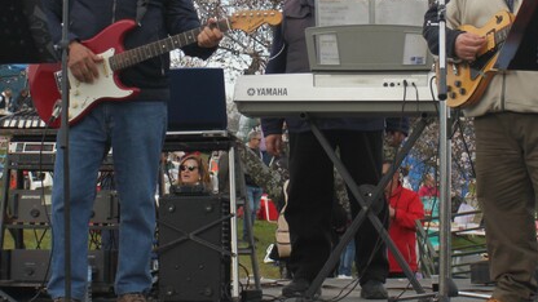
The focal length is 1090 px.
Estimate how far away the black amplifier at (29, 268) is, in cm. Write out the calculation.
Endpoints: (9, 266), (48, 266)
Actual span: about 25.2 cm
Apparent span = 48 - 9 = 39 px
Distance from the camera = focal length * actual span / apparent span = 1090 * 25.2 / 39 = 704.3 cm
